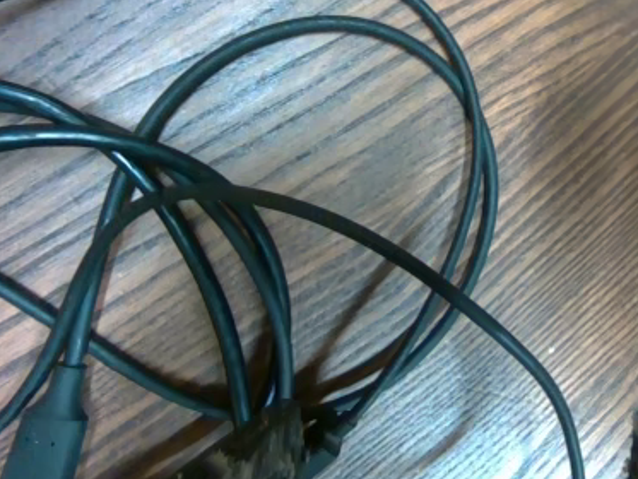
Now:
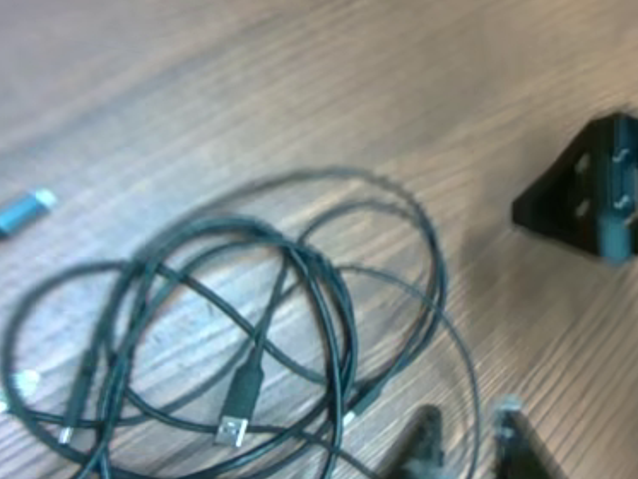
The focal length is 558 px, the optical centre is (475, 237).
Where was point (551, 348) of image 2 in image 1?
out of view
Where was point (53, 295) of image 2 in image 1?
out of view
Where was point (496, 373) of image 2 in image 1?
[587, 360]
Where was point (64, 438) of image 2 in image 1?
out of view
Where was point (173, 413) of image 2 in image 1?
out of view
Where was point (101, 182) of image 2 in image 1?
out of view
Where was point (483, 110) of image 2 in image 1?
out of view
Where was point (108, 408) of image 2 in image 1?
out of view
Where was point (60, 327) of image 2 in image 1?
out of view
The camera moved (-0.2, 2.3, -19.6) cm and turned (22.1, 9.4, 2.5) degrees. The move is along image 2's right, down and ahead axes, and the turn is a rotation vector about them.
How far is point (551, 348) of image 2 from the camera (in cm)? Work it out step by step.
In image 1: out of view, so can't triangulate
Estimated depth ≈ 38.8 cm
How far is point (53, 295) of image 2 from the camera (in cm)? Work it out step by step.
In image 1: out of view, so can't triangulate
Estimated depth ≈ 26.0 cm
